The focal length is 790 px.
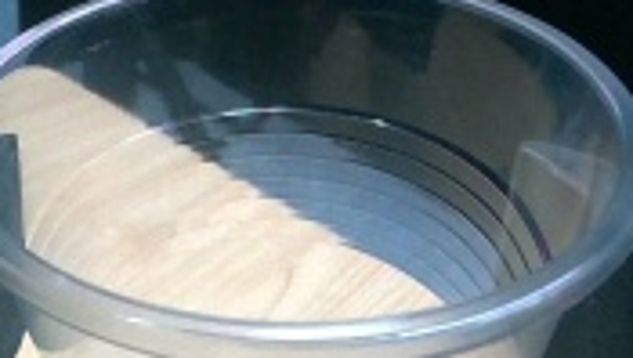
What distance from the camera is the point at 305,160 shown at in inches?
5.01

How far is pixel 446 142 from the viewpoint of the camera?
109mm

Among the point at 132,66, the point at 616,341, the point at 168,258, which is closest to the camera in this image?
the point at 616,341

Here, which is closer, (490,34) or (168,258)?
(490,34)

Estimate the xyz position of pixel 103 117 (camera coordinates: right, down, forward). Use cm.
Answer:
(-2.9, -0.8, 10.2)

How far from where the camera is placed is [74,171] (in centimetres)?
10.1

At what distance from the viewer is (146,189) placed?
11.7cm

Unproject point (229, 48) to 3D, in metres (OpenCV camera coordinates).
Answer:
(-0.013, -0.019, 0.116)

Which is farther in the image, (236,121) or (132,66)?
(236,121)

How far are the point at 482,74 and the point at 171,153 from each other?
4.7 cm

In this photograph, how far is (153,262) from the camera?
12.3 centimetres

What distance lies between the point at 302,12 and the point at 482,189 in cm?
3.5

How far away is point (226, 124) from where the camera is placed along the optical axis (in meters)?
0.126

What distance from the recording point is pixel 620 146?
78mm

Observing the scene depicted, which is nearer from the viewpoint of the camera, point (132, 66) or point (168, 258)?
point (132, 66)

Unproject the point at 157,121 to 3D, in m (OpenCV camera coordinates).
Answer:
(-0.024, -0.009, 0.114)

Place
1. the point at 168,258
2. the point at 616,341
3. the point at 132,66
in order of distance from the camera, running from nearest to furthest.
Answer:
the point at 616,341 → the point at 132,66 → the point at 168,258

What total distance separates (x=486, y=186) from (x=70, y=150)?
0.175ft

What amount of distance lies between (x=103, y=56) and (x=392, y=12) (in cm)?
3.8

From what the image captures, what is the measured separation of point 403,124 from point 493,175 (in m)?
0.017

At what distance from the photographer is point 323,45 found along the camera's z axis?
11.6 cm

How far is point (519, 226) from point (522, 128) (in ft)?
0.038

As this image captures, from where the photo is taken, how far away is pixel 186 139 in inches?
4.79
